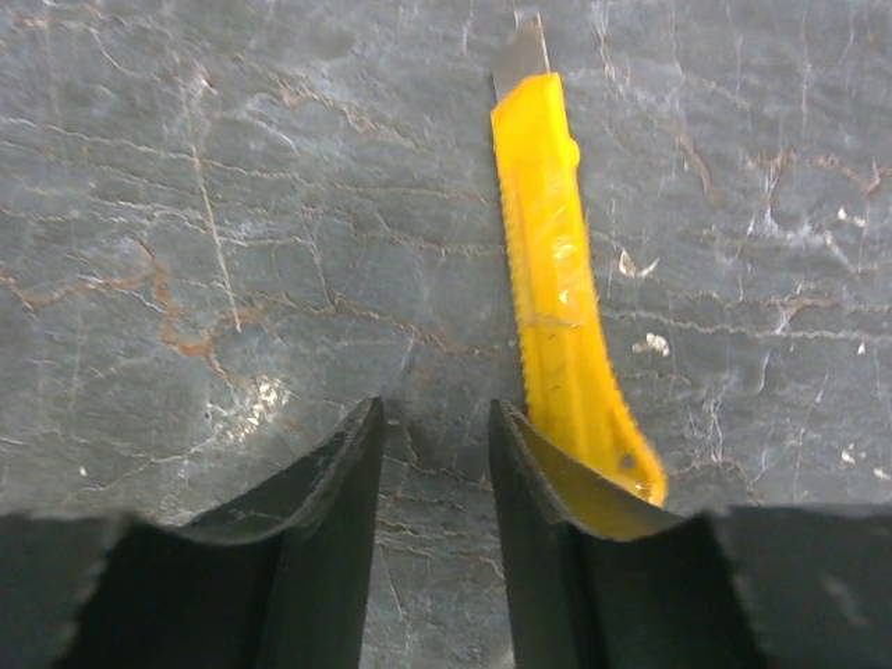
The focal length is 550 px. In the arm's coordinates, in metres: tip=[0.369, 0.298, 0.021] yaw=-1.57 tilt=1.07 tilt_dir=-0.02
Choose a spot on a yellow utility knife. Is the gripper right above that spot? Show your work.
Yellow utility knife: pixel (577, 407)
Spot straight below the gripper: (435, 413)
Offset right in the picture ≈ 0.038 m
Offset up in the picture ≈ 0.001 m
Picture right, in the arm's axes = (cos(yaw), sin(yaw)) = (cos(-1.57), sin(-1.57)) = (0.001, -1.000)
Picture up, in the arm's axes = (-sin(yaw), cos(yaw)) = (1.000, 0.001)
Move = offset right · picture right + offset up · picture up = 0.038 · (0.001, -1.000) + 0.001 · (1.000, 0.001) = (0.001, -0.038) m
Goal = tip + move = (0.369, 0.298) + (0.001, -0.038) = (0.370, 0.260) m
Length of the move = √(0.001² + (-0.038)²) = 0.038 m
Lined up (within 0.02 m)? 0.038 ≥ 0.02, so no
